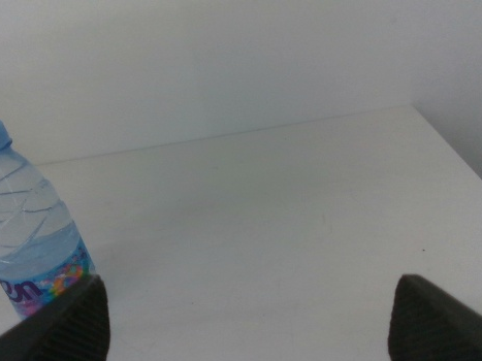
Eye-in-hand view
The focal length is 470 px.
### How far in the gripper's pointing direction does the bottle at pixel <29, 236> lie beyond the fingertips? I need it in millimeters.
190 millimeters along the approach axis.

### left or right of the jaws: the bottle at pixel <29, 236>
left

